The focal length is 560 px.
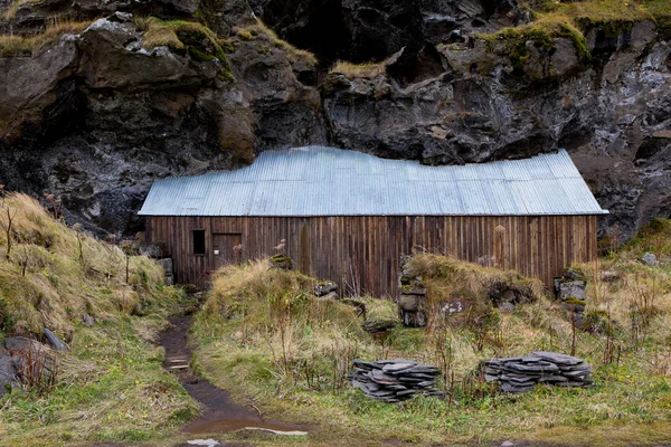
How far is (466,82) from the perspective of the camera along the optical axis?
757 inches

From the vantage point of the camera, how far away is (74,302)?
34.3 ft

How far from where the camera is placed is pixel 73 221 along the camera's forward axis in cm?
1822

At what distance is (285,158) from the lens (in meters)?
19.7

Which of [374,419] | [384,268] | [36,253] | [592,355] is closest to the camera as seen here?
[374,419]

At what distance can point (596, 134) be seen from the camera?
779 inches

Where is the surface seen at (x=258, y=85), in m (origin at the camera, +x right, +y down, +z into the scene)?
(-2.66, -4.79, 19.52)

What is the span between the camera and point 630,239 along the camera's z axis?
1970 cm

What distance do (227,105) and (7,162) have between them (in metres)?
7.10

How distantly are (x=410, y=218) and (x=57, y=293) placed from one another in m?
9.79

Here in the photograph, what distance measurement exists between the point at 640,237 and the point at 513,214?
6409 millimetres

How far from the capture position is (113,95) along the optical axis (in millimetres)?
17516

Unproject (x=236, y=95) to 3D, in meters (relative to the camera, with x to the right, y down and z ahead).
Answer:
(-3.32, -4.30, 18.89)

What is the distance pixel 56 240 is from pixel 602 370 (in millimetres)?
10896

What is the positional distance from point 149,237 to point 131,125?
3.70m

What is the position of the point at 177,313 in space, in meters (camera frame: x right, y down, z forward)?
(-3.89, 2.21, 13.84)

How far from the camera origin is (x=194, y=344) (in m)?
10.9

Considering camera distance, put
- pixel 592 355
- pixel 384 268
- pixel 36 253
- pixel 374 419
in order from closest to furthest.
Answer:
pixel 374 419, pixel 592 355, pixel 36 253, pixel 384 268

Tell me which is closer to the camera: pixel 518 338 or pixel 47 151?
pixel 518 338

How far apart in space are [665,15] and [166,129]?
17899 mm

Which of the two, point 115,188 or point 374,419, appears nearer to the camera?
point 374,419

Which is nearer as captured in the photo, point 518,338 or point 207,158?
point 518,338

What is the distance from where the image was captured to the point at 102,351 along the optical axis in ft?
30.4
